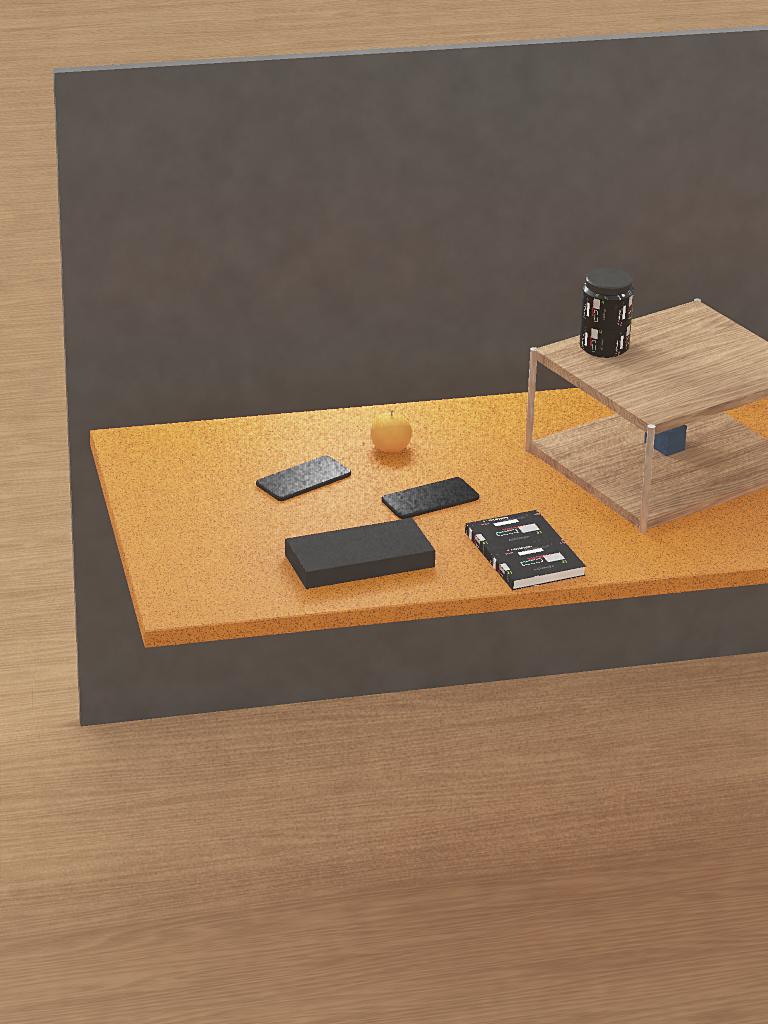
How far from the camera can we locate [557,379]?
4.860m

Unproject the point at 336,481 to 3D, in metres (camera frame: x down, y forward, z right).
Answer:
(-0.048, 4.310, -0.075)

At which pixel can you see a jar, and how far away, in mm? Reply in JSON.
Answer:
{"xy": [606, 312], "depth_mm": 4250}

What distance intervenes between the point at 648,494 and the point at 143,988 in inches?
45.14

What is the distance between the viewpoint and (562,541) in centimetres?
413.7

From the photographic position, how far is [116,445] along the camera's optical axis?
172.99 inches

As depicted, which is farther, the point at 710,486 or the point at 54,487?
the point at 54,487

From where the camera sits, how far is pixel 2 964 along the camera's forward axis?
4.433 meters

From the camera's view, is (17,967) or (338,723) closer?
(17,967)

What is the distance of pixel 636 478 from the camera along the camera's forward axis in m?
4.309

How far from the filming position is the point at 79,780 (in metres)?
4.869

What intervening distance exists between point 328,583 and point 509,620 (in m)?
1.113

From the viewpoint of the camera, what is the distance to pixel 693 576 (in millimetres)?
4097

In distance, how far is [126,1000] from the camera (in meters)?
4.365

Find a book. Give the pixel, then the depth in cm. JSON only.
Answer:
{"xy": [525, 549], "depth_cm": 411.4}

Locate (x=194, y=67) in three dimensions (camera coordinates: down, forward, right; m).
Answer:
(-0.720, 4.406, -0.307)

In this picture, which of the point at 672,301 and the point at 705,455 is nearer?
the point at 705,455

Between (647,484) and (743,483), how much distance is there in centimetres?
22.4

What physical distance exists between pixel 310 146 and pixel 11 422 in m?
1.681
